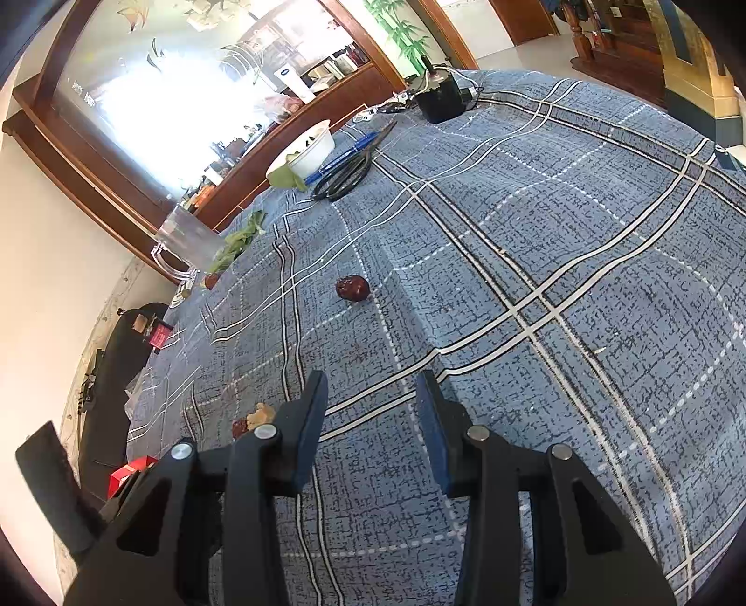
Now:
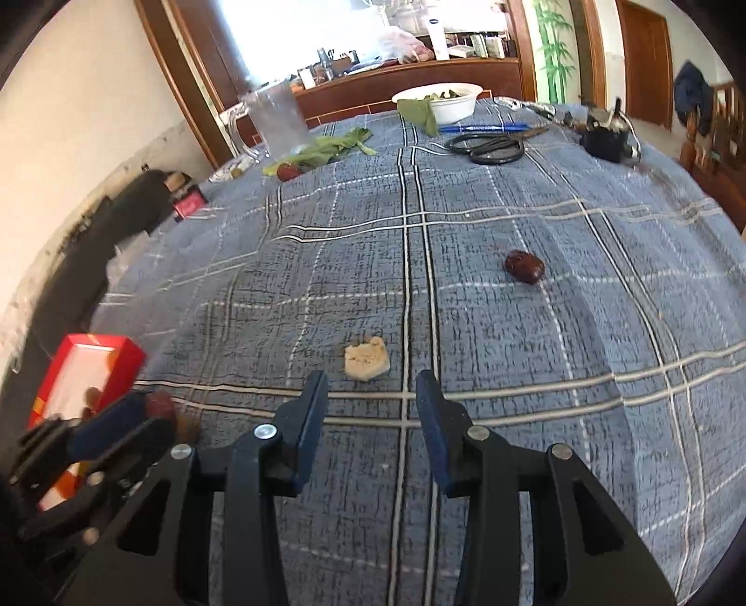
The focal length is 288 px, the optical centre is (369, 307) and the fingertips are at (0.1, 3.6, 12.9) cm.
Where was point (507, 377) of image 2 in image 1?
[348, 389]
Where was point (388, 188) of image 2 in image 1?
[273, 264]
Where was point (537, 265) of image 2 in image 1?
[358, 283]
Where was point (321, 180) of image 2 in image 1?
[228, 282]
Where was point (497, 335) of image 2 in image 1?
[338, 359]
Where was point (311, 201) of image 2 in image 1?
[228, 303]
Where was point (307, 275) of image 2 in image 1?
[232, 365]
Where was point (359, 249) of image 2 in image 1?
[257, 330]
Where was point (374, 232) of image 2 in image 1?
[264, 311]
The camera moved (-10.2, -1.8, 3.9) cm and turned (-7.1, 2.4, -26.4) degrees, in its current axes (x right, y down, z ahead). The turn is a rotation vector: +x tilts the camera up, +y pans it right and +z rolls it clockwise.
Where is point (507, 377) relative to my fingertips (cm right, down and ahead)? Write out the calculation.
In image 1: (348, 389)
Lens distortion: too large to triangulate
Depth ≈ 12.7 cm
Right of the camera ≈ 6.8 cm
Down from the camera ≈ 3.4 cm
Offset = (right, down, depth) − fingertips = (6.8, 3.4, 12.7) − (0.1, 3.6, 12.9) = (6.7, -0.2, -0.2) cm
Is that point where the fingertips would close? no
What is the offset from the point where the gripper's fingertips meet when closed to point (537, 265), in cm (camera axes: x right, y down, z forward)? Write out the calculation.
In image 1: (358, 283)
Lens distortion: too large to triangulate
Depth ≈ 14.8 cm
Right of the camera ≈ 9.9 cm
Down from the camera ≈ -2.5 cm
Offset = (right, down, depth) − fingertips = (9.9, -2.5, 14.8) − (0.1, 3.6, 12.9) = (9.8, -6.1, 1.9) cm
Is that point where the fingertips would close? no
